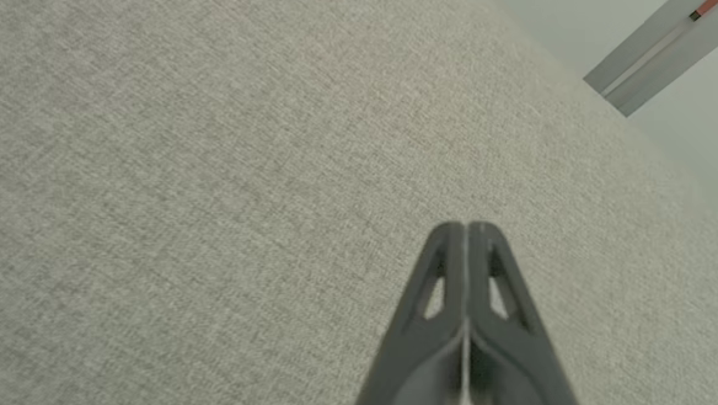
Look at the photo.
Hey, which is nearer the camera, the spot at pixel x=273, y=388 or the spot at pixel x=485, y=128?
spot at pixel x=273, y=388
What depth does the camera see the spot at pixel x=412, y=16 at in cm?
31.0
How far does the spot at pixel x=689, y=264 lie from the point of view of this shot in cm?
32.0
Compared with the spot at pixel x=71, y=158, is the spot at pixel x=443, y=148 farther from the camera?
yep
